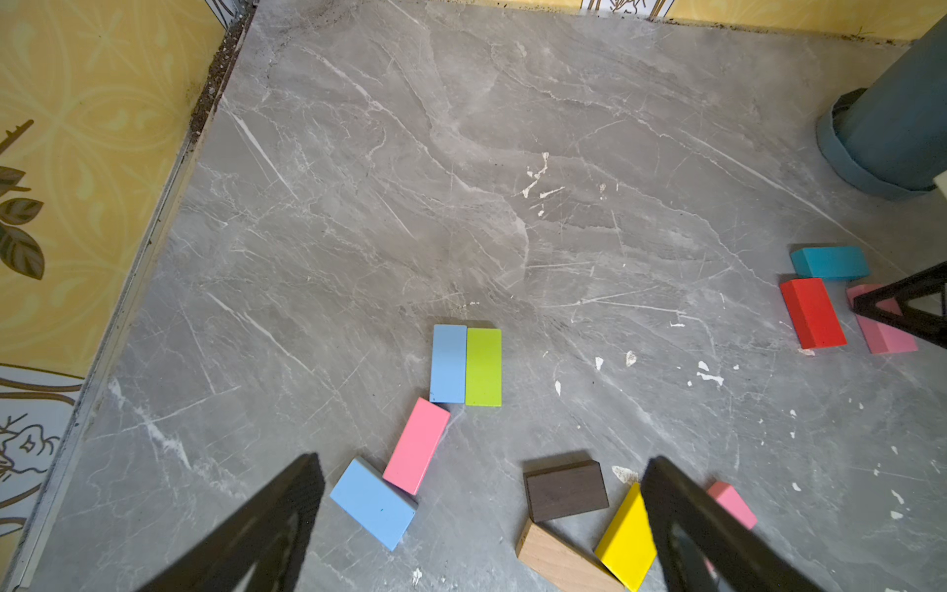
Rotating the picture 90 degrees counterclockwise, which would sit farther left, the green block at (485, 340) or the pink block at (406, 469)?
The green block
Suppose you stand behind the camera facing the same way. Which shoulder, left or right, is the red block at (817, 325) closer to?
Right
Would choosing the red block at (817, 325) be an error if the request was for whichever of the red block at (817, 325) and the light blue block at (382, 508) is further left in the image?
Yes
In OpenGL-style texture coordinates with v = 0 at the bottom of the image, which has the greater v, the red block at (817, 325) or the pink block at (406, 469)?
The red block
